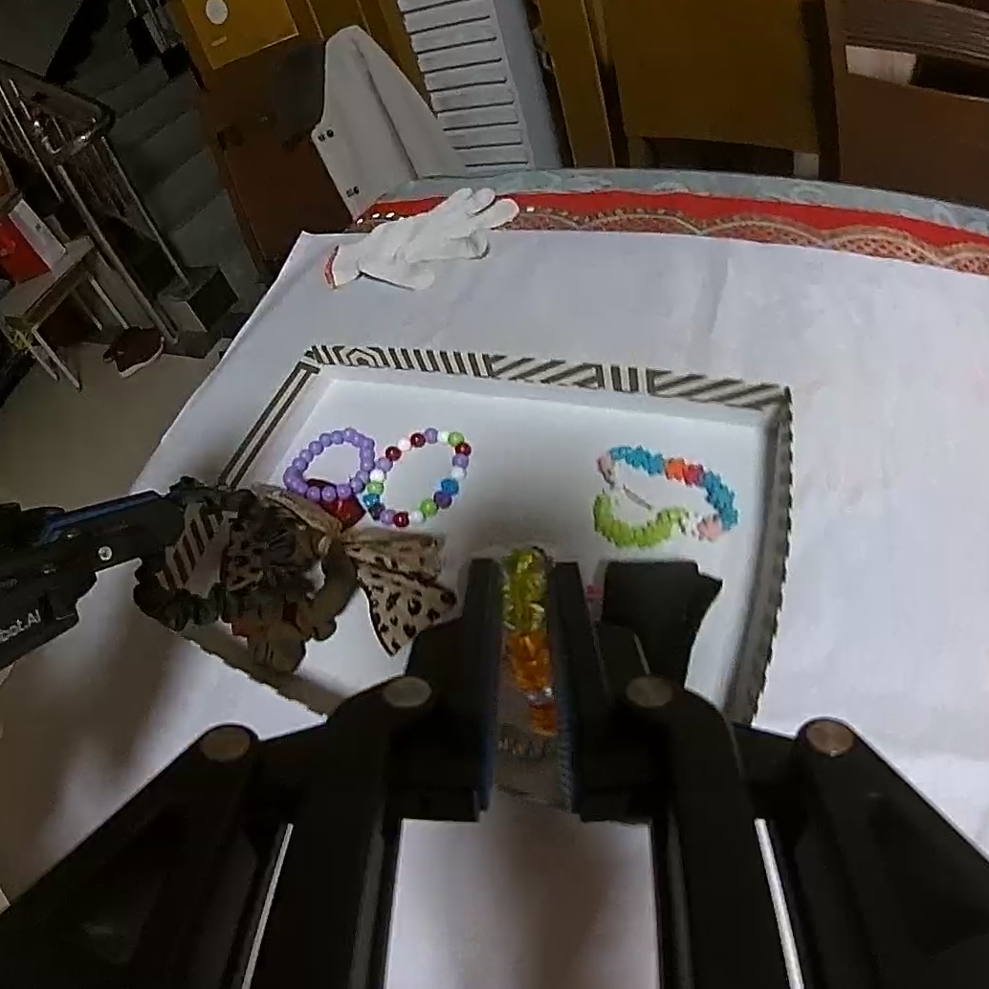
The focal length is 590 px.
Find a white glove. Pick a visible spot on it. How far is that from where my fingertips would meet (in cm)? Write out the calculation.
Where the fingertips would meet: at (519, 588), depth: about 12.9 cm
White glove: at (405, 250), depth: about 53.1 cm
Ahead = object depth - fingertip depth = 53.1 - 12.9 = 40.2 cm
Right of the fingertips: about -10.5 cm
Down from the fingertips: about -20.4 cm
Total distance = sqrt(ahead^2 + right^2 + down^2) = sqrt(40.2^2 + (-10.5)^2 + (-20.4)^2) = 46.3 cm
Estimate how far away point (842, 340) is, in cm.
35.0
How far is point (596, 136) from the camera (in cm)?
100.5
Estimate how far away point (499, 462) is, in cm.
34.8
